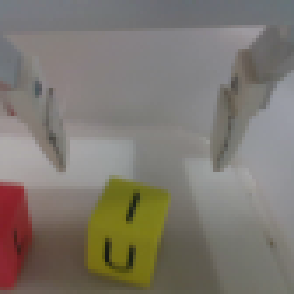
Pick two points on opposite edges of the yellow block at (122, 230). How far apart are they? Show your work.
Real size: about 3.5 cm
Endpoints: (89, 223), (160, 239)
Apparent size = sqrt((160 - 89)^2 + (239 - 223)^2) = 73 px
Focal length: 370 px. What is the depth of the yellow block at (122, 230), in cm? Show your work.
Depth = focal length * real size / apparent size = 370 * 3.5 / 73 = 17.7 cm
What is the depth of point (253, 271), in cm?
21.1
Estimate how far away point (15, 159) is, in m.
0.252
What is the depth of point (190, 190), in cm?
25.2
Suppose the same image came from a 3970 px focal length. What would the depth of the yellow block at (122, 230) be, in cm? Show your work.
Depth = focal length * real size / apparent size = 3970 * 3.5 / 73 = 190.3 cm
